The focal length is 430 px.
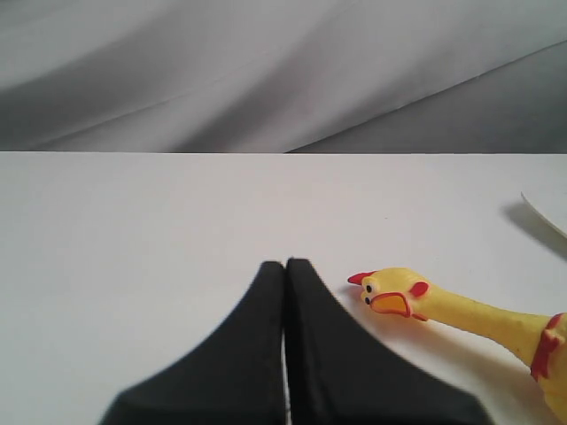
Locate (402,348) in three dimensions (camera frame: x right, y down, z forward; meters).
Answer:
(0.092, 0.118, 0.335)

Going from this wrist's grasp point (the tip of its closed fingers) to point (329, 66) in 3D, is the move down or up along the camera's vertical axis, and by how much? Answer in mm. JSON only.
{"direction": "up", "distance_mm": 252}

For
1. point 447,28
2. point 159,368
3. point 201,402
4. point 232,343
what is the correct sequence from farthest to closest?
point 447,28, point 159,368, point 232,343, point 201,402

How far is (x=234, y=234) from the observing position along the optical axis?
47.7 centimetres

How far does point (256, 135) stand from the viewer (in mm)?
821

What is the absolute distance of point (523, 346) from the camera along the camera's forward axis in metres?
0.276

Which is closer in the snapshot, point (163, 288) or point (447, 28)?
point (163, 288)

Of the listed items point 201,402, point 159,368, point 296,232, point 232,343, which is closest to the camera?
point 201,402

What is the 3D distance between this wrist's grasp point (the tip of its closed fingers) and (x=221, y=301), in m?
0.277

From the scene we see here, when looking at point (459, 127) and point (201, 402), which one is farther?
point (459, 127)

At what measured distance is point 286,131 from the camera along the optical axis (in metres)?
0.821

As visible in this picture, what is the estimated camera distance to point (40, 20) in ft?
2.529

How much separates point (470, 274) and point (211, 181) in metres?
0.337

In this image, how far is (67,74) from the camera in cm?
78.1

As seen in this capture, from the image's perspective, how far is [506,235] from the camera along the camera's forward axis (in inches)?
18.56

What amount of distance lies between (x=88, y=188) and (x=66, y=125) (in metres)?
0.303

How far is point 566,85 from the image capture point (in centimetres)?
78.0

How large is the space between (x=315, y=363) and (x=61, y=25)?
0.854 metres

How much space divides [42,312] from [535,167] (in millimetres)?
624

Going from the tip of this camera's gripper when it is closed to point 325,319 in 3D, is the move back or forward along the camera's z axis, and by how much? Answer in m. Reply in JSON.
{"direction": "back", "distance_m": 0.035}

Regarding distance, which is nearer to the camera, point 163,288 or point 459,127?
point 163,288

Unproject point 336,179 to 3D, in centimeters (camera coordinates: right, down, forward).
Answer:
(7.4, -1.9, 59.0)

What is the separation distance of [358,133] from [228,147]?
0.251 metres

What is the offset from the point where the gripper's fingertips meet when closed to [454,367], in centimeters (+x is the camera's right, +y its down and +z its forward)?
(12.4, 9.5, 20.1)

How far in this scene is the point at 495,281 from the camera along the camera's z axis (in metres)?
0.406

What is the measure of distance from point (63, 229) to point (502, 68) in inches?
29.27

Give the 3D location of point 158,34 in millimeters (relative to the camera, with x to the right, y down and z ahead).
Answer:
(-206, -263, 731)
